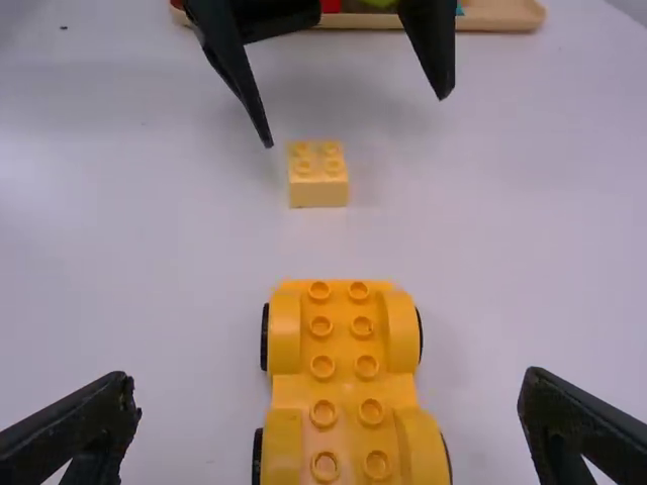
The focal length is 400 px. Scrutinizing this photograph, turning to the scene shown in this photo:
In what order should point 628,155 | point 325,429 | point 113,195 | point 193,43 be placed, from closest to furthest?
1. point 325,429
2. point 113,195
3. point 628,155
4. point 193,43

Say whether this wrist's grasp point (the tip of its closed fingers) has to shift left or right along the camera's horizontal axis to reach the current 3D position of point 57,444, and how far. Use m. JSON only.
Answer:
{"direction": "left", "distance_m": 0.048}

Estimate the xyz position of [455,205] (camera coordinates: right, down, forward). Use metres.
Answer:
(0.077, -0.024, 0.233)

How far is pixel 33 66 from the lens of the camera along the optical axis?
300mm

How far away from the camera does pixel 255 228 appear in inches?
8.32

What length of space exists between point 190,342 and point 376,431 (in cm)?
8.6

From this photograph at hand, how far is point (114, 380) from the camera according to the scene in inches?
3.45

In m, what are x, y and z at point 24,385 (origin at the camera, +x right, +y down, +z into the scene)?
(-0.117, 0.054, 0.153)

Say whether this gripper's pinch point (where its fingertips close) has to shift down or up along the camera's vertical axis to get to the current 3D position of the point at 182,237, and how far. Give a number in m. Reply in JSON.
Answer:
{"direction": "up", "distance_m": 0.040}

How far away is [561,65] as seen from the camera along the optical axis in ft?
1.194

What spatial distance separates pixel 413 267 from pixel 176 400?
0.124 meters

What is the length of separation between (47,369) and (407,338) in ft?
0.469

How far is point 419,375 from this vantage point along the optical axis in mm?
166

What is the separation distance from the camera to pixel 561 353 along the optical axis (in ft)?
0.580

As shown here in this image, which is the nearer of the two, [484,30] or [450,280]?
[450,280]

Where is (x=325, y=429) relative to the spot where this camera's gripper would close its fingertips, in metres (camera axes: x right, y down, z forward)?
(-0.001, 0.025, 0.034)

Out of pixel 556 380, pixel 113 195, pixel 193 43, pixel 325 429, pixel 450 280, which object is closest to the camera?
pixel 556 380

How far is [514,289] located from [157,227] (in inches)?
7.30

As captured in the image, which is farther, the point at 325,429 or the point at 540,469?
the point at 325,429

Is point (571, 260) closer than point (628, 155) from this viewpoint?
Yes

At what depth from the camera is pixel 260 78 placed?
1.017ft

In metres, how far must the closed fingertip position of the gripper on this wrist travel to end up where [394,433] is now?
0.049

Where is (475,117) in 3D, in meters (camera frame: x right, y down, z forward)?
(0.113, -0.097, 0.296)

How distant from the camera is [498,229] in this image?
22.3cm

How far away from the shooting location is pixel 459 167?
25.7 centimetres

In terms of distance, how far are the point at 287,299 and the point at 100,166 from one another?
0.531 feet

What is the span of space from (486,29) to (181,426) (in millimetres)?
437
